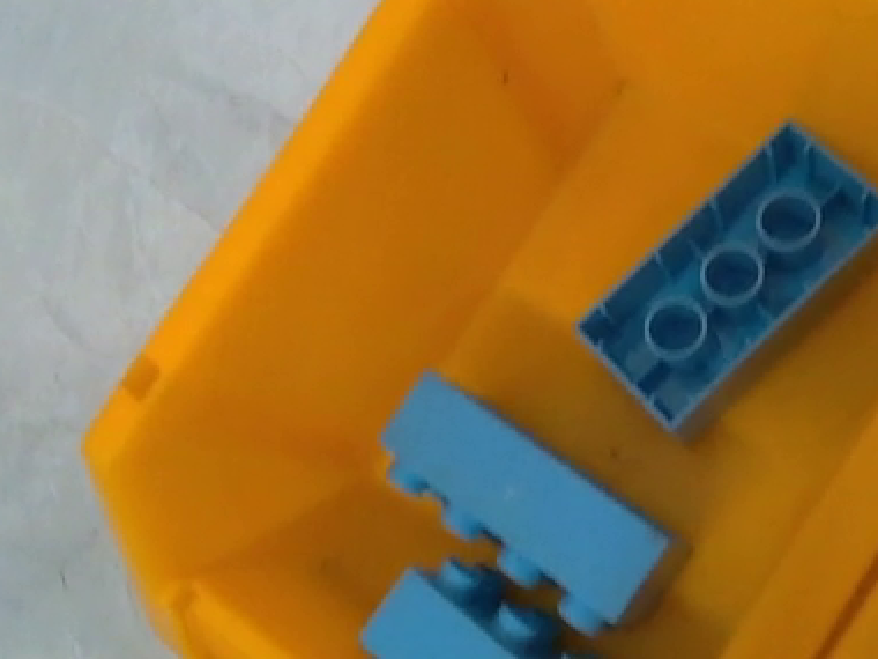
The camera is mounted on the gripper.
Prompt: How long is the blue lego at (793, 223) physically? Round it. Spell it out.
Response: six centimetres

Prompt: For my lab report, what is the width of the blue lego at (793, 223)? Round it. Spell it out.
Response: three centimetres

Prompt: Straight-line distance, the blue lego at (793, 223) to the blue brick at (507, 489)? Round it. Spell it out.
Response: eight centimetres

